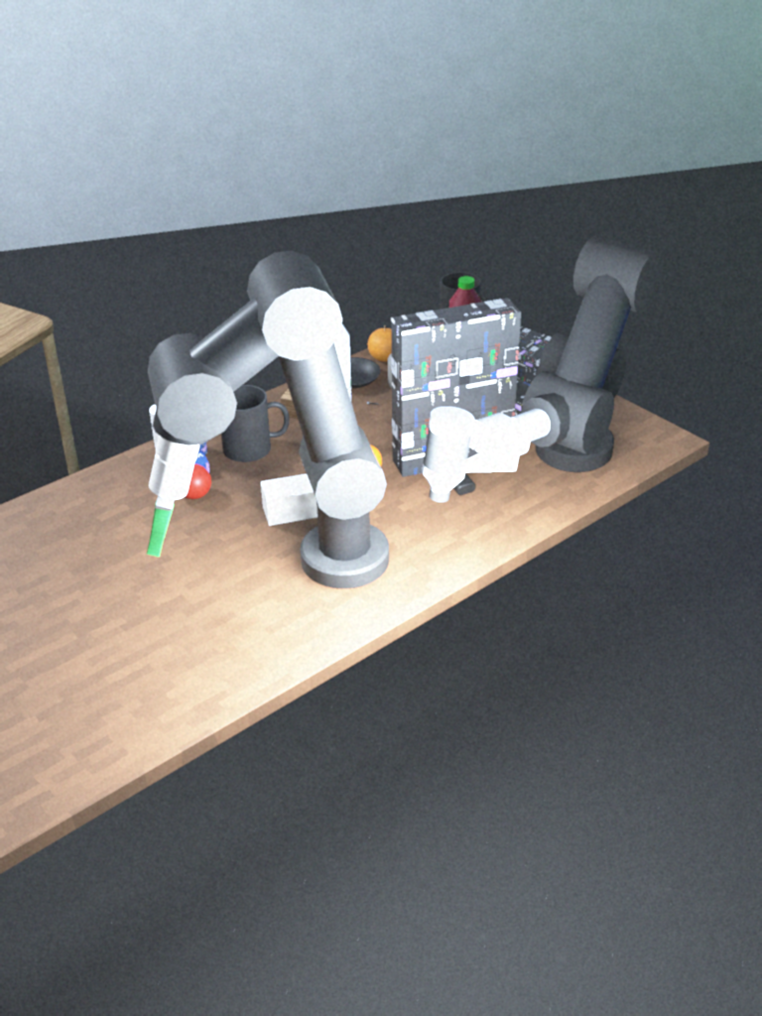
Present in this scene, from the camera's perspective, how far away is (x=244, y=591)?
1887 millimetres

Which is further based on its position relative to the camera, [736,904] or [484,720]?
[484,720]

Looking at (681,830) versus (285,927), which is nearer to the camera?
(285,927)

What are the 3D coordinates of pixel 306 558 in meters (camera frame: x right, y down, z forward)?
(-0.116, 0.077, 1.897)

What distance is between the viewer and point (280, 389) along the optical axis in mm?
2365

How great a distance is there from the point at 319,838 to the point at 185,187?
9.193 ft

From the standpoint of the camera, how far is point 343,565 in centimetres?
188.1

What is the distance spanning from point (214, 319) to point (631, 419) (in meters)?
1.969

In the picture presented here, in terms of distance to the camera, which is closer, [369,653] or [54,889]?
[369,653]

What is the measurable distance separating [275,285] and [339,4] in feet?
9.557

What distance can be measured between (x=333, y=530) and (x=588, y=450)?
42.9 cm

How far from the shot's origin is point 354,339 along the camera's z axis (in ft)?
12.450

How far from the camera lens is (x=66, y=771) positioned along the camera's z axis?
5.259ft

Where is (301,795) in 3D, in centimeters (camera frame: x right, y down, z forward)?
(-15.3, 55.2, 236.0)

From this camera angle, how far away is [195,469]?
2.054 metres

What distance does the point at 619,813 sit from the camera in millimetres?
2316

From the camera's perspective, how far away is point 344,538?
186.1 centimetres

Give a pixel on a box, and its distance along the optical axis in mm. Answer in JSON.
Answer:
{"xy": [288, 499], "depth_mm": 1999}
